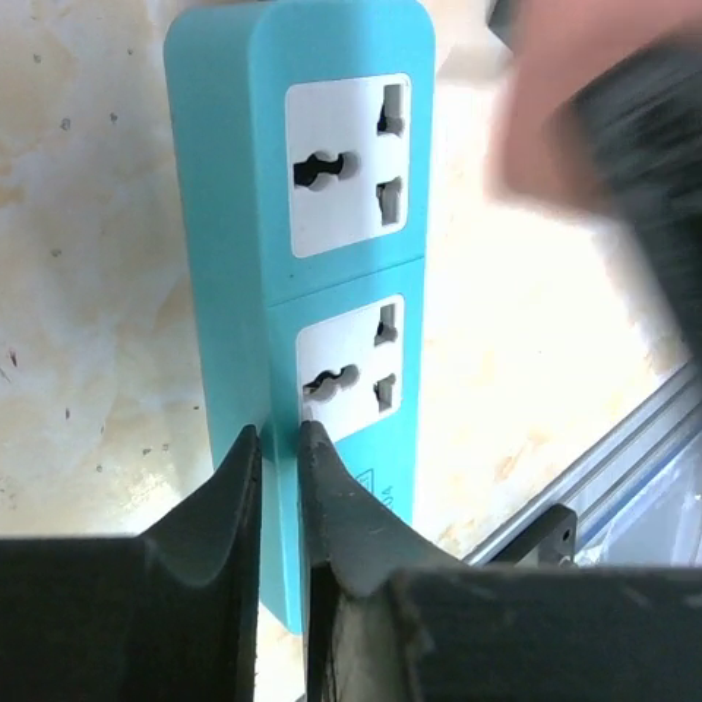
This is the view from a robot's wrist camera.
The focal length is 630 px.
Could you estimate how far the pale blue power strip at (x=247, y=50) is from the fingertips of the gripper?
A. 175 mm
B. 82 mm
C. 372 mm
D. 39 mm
B.
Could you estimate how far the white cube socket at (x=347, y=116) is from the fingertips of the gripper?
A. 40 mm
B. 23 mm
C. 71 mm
C.
